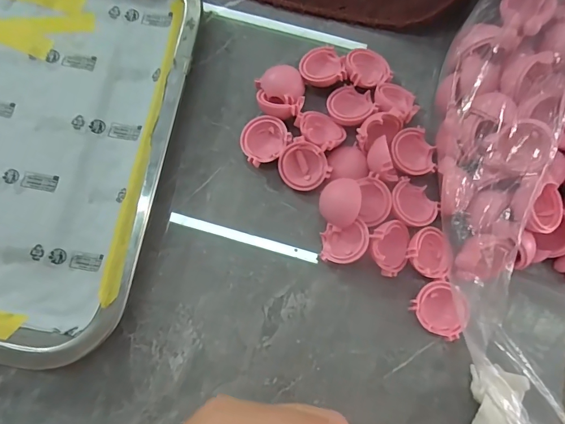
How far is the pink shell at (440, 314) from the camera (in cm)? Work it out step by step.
Edges: (420, 289), (461, 332)
Actual size ≈ 3.4 cm
Size in the image = √((461 - 420)² + (332 - 289)²) = 59 px
Focal length ≈ 390 px
Distance from the camera = focal length × actual size / size in the image = 390 × 3.4 / 59 = 22.5 cm
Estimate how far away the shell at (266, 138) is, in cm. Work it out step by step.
Edges: (243, 153), (285, 125)
Actual size ≈ 3.2 cm
Size in the image = √((285 - 243)² + (153 - 125)²) = 50 px
Distance from the camera = focal length × actual size / size in the image = 390 × 3.2 / 50 = 25.0 cm
